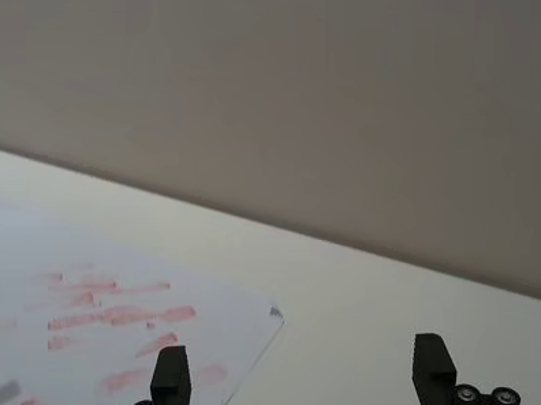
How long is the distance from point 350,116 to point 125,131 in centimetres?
22.0

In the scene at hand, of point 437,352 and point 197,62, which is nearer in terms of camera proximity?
point 437,352

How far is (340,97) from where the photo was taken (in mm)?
396

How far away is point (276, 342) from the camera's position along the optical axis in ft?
1.195

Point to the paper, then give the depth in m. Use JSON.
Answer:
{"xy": [58, 287], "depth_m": 0.398}

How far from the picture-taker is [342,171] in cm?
42.9

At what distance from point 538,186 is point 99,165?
0.399m

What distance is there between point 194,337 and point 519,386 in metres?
0.216

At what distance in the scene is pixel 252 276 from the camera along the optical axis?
422mm

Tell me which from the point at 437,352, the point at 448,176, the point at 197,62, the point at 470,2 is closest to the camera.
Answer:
the point at 437,352

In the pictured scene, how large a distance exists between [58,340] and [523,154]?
13.20 inches

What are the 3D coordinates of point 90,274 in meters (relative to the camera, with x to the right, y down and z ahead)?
(-0.137, 0.055, 0.412)

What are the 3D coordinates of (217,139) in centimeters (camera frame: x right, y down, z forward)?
(-4.5, -5.4, 46.6)

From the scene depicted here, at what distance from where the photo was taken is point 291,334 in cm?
37.1

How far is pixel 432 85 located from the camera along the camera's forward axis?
0.363 m

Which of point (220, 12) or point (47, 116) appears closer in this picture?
point (220, 12)

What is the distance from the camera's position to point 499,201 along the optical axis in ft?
1.266

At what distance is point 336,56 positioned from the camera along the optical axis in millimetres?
381
